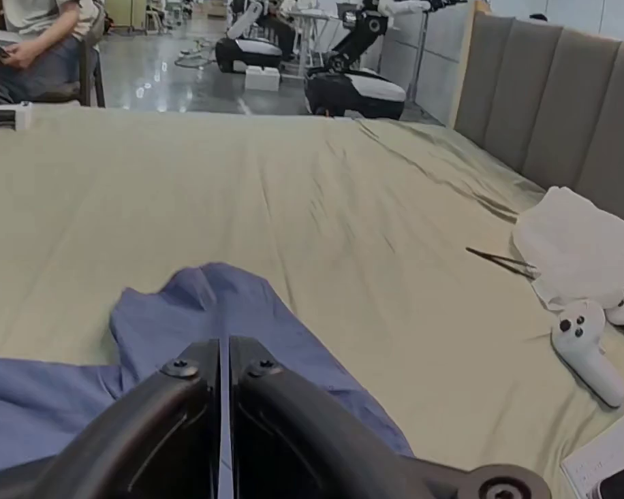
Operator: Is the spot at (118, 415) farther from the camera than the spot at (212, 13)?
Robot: no
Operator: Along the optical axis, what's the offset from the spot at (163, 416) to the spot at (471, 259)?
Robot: 45.0 cm
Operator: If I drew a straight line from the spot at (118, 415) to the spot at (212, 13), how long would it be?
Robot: 712.9 cm
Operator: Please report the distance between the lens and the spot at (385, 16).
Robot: 230.7 cm
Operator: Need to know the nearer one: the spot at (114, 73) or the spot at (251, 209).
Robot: the spot at (251, 209)
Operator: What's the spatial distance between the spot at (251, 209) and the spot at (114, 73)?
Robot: 385.8 cm
